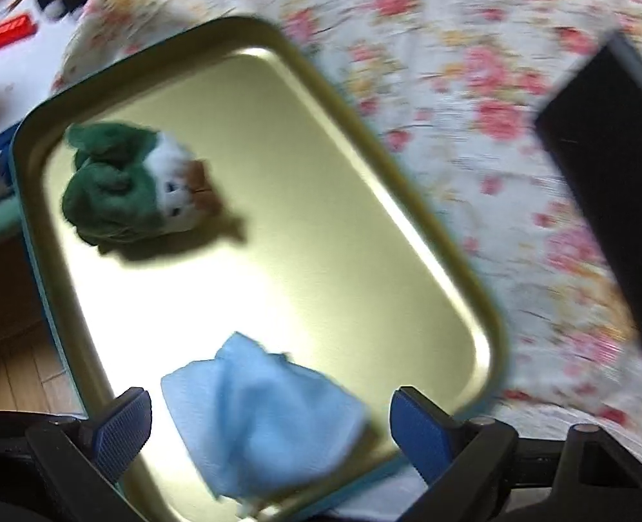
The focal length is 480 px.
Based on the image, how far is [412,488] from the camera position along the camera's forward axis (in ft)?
0.619

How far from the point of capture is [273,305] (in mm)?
249

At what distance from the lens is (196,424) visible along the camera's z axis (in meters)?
0.183

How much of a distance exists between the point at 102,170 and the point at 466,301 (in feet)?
0.634

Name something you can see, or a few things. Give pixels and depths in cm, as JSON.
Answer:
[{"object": "gold tin tray", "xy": [398, 224], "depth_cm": 26.3}]

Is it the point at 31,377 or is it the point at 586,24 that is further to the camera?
the point at 31,377

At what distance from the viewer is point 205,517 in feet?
0.644

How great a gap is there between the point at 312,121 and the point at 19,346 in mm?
476

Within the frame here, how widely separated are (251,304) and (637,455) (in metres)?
0.214

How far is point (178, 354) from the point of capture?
0.238 m

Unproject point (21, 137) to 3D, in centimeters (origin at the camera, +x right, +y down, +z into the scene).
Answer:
(-19.5, -8.5, 26.6)

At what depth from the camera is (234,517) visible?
0.636ft

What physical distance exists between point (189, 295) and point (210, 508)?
112 millimetres

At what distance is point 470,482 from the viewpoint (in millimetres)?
71

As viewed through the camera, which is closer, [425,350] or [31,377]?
[425,350]

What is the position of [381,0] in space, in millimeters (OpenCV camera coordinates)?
(40, -158, 262)

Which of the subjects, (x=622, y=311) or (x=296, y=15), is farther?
(x=296, y=15)

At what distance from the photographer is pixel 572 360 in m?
0.201
